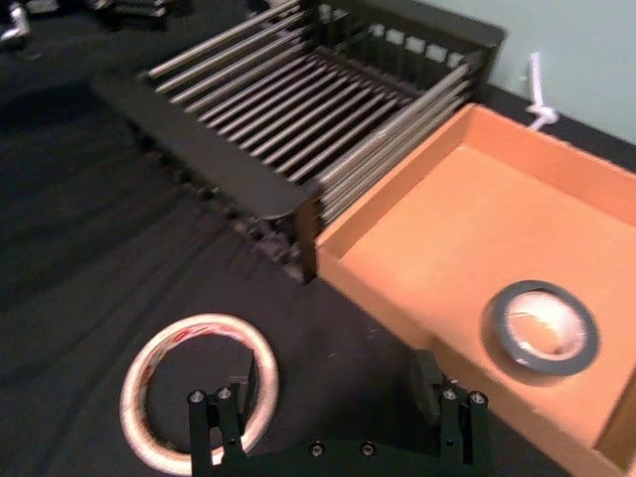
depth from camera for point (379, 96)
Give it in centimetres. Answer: Approximately 39.0 cm.
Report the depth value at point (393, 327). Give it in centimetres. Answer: Approximately 25.3 cm.
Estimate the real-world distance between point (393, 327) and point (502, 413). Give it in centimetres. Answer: Approximately 7.8 cm.
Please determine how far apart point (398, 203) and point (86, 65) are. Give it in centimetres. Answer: Approximately 43.1 cm.
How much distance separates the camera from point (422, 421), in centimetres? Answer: Approximately 22.5 cm.
